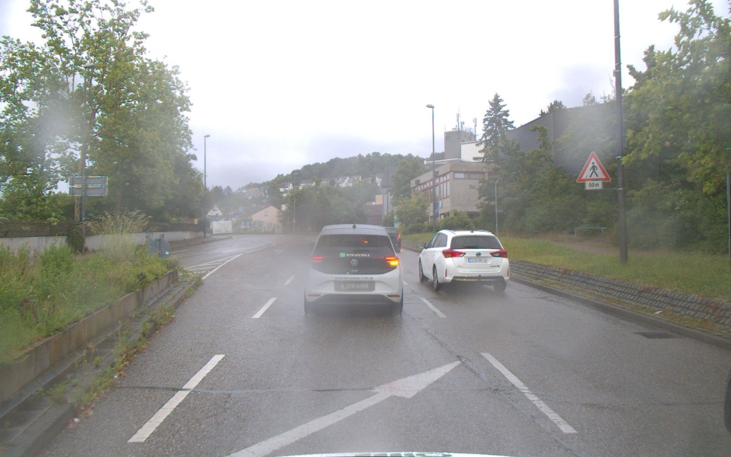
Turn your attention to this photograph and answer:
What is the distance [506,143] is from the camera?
51.5m

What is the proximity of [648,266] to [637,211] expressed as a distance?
831 inches

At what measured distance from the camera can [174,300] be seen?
11.7 m

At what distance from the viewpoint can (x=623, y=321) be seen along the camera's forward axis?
10.3 m

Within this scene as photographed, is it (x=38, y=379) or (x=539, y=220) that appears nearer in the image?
(x=38, y=379)

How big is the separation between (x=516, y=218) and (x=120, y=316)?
4116cm

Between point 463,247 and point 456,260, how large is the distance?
0.32m

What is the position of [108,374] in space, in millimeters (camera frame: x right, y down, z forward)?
(-2434, 1322, 5692)

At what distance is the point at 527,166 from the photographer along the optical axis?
163ft

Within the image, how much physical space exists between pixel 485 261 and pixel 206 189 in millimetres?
53573

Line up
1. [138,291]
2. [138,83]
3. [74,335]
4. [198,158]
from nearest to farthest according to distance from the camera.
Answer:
1. [74,335]
2. [138,291]
3. [138,83]
4. [198,158]

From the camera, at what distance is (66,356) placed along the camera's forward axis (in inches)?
241

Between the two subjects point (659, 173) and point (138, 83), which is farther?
point (138, 83)

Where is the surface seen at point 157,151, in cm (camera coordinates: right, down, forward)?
(-1276, -415, 3661)

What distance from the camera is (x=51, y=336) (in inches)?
229

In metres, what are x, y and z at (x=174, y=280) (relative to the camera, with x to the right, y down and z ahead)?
(-4.64, 1.25, 14.44)

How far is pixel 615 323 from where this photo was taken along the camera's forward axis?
10104 millimetres

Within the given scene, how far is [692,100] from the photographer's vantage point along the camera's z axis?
13.8m

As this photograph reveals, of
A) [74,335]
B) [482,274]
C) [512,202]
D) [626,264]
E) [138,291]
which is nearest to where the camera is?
[74,335]

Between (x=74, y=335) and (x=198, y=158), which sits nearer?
(x=74, y=335)

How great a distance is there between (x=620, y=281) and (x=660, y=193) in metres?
23.7

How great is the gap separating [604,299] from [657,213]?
2196cm

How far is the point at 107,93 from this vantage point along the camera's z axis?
44.2 m
